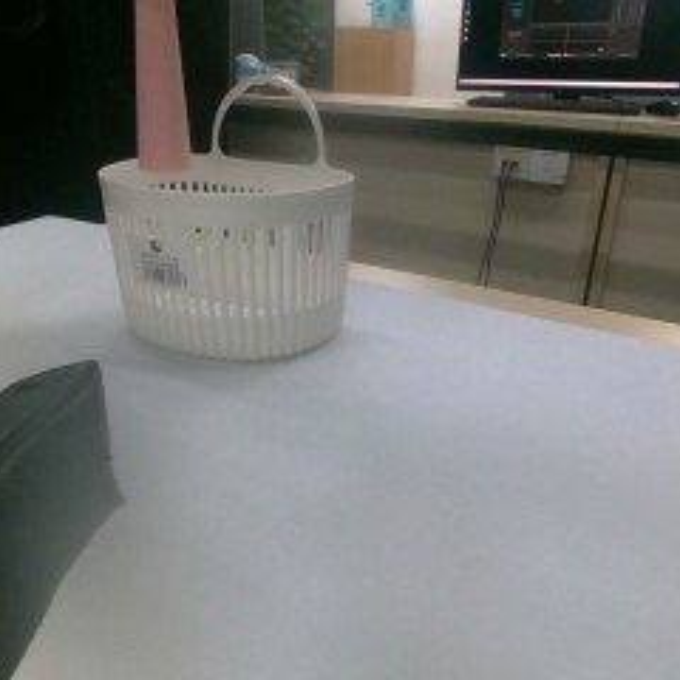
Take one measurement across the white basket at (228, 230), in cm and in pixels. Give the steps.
True span ~ 14.1 cm
Edge pixels: (115, 246), (351, 201)
Span in pixels = sqrt((351 - 115)**2 + (246 - 201)**2) = 240 px
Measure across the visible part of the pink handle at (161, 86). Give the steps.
True span ~ 2.8 cm
Edge pixels: (137, 86), (182, 86)
Span in pixels = 182 - 137 = 45 px
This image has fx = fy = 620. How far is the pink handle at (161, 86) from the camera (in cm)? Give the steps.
Depth = focal length * true span / span in pixels = 620 * 2.8 / 45 = 38.6 cm
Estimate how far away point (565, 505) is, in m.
0.25
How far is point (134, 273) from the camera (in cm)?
36.2
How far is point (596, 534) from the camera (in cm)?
23.8
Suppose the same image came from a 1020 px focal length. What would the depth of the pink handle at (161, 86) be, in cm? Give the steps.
Depth = focal length * true span / span in pixels = 1020 * 2.8 / 45 = 63.5 cm
